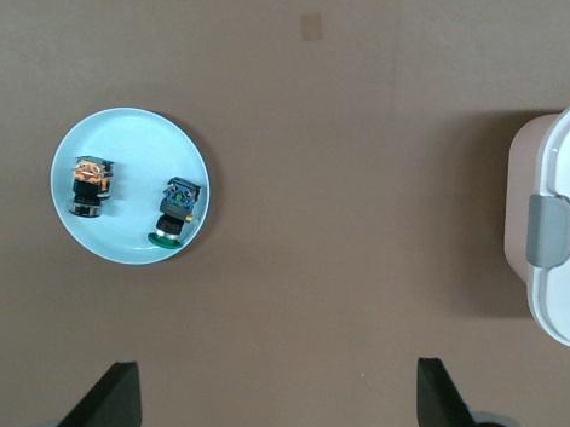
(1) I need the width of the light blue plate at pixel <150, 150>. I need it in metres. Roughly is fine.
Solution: around 0.18 m
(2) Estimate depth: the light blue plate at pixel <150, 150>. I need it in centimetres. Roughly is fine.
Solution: around 55 cm
